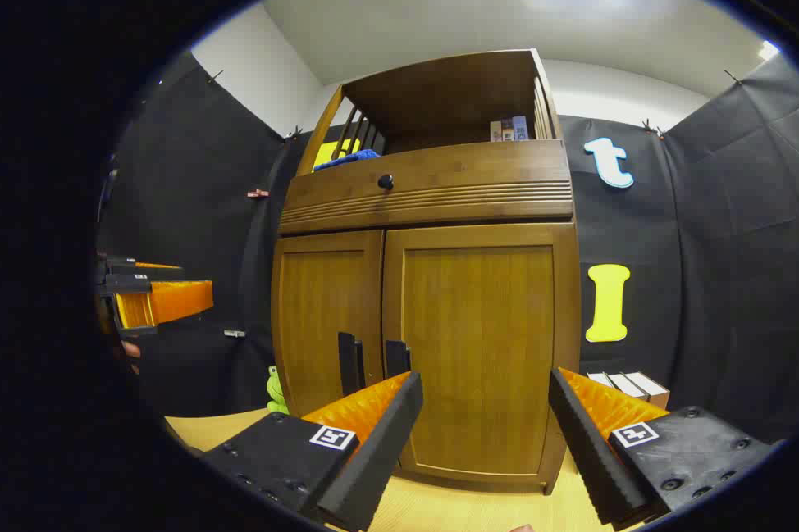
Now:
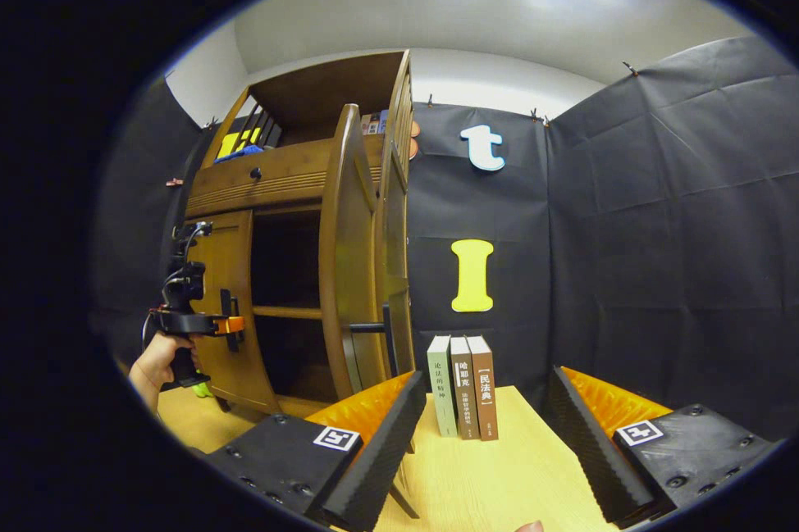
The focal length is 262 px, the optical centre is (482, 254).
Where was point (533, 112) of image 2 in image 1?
[646, 124]
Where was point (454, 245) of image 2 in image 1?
[591, 270]
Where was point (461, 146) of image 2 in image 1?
[588, 160]
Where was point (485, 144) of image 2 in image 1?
[611, 159]
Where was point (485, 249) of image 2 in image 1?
[622, 274]
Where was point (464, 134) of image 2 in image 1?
[588, 147]
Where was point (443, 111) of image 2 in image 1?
[559, 122]
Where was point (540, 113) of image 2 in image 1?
[652, 125]
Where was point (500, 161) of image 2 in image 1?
[629, 178]
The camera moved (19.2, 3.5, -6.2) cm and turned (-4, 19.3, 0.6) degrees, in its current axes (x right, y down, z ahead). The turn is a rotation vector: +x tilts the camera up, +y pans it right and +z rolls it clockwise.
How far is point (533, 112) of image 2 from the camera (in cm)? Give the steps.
Same point in image 1: (646, 124)
Lens distortion: too large to triangulate
Estimated depth ~ 128.5 cm
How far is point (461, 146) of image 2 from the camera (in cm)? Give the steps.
Same point in image 1: (588, 160)
Lens distortion: too large to triangulate
Estimated depth ~ 112.2 cm
